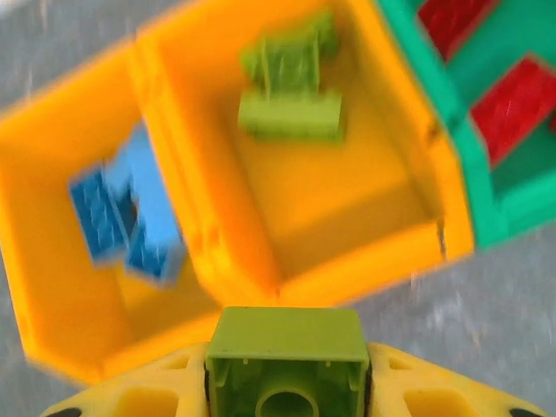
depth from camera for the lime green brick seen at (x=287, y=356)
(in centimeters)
7.8 cm
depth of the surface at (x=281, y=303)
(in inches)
8.5 in
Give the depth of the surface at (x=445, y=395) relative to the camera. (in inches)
2.6 in
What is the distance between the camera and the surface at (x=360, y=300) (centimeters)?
24.9 cm
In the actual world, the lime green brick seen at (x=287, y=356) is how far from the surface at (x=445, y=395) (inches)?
1.2 in
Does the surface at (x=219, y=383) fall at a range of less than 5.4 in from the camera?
yep
